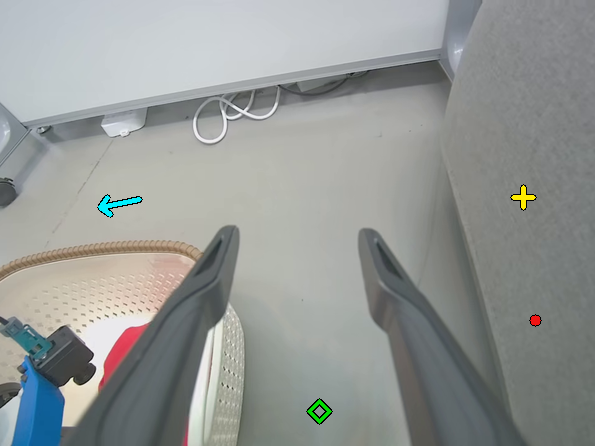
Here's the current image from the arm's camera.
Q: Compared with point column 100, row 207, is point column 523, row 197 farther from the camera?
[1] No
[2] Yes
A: 1
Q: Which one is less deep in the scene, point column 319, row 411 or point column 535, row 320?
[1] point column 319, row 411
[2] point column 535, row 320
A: 2
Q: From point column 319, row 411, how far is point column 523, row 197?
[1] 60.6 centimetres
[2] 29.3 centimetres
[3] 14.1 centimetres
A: 2
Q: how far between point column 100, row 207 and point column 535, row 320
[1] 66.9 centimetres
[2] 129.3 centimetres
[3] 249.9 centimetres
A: 1
